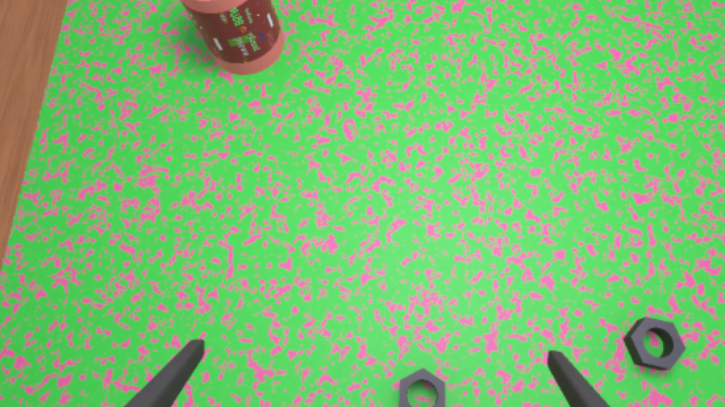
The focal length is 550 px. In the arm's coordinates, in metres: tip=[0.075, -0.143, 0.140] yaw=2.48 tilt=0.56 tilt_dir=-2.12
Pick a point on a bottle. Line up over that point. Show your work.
Bottle: at (229, 7)
Where the gripper would land: (399, 383)
Gap right in the picture ≈ -0.108 m
Gap up in the picture ≈ 0.215 m
Picture right, in the arm's axes = (cos(yaw), sin(yaw)) = (cos(2.48), sin(2.48)) = (-0.789, 0.614)
Picture up, in the arm's axes = (-sin(yaw), cos(yaw)) = (-0.614, -0.789)
Move = gap right × picture right + gap up × picture up = -0.108 × (-0.789, 0.614) + 0.215 × (-0.614, -0.789) = (-0.047, -0.236) m
Target = tip + move = (0.075, -0.143) + (-0.047, -0.236) = (0.028, -0.379) m
Distance to move = √((-0.047)² + (-0.236)²) = 0.241 m
Lined up already (within 0.02 m)? 0.241 ≥ 0.02, so no
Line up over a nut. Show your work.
Nut: at (440, 391)
Where the gripper would land: (399, 383)
Gap right in the picture ≈ 0.023 m
Gap up in the picture ≈ -0.004 m
Picture right, in the arm's axes = (cos(yaw), sin(yaw)) = (cos(2.48), sin(2.48)) = (-0.789, 0.614)
Picture up, in the arm's axes = (-sin(yaw), cos(yaw)) = (-0.614, -0.789)
Move = gap right × picture right + gap up × picture up = 0.023 × (-0.789, 0.614) + (-0.004) × (-0.614, -0.789) = (-0.016, 0.017) m
Target = tip + move = (0.075, -0.143) + (-0.016, 0.017) = (0.059, -0.126) m
Distance to move = √((-0.016)² + 0.017²) = 0.023 m
Lined up already (within 0.02 m)? 0.023 ≥ 0.02, so no
